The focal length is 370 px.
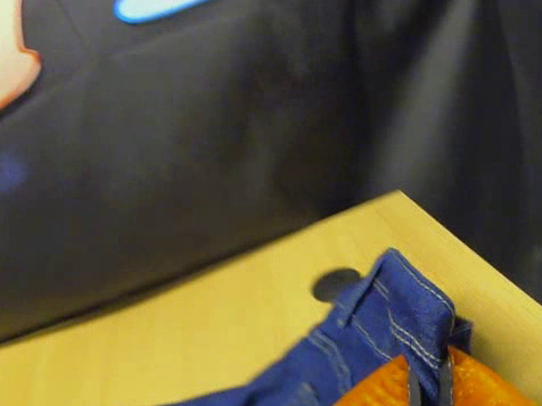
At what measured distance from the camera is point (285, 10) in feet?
1.20

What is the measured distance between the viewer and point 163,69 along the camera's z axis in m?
0.35

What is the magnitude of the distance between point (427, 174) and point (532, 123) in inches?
8.39

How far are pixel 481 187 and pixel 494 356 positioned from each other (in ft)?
1.43

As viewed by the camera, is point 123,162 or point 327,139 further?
point 327,139

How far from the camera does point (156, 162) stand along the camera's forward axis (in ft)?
1.26

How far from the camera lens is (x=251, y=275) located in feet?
1.48

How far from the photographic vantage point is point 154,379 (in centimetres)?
34.1

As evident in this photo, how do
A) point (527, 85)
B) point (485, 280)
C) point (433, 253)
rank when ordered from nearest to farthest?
point (485, 280)
point (433, 253)
point (527, 85)

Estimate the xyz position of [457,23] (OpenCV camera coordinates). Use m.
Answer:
(0.252, -0.318, 0.438)

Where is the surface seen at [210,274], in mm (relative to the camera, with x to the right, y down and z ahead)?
(-89, 107, 491)

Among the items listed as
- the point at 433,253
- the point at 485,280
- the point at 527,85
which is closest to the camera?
the point at 485,280

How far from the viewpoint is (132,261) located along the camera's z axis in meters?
0.46

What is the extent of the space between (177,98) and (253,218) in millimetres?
204

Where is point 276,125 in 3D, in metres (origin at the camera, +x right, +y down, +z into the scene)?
(0.002, -0.104, 0.436)

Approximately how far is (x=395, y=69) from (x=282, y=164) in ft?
0.71

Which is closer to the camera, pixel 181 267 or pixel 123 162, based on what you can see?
pixel 123 162

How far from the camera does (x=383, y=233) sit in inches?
16.87

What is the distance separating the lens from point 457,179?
53.6 cm

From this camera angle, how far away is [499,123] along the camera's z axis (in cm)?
50.2

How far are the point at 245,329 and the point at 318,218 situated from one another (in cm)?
22.2

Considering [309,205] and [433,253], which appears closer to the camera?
[433,253]

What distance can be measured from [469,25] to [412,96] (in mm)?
164
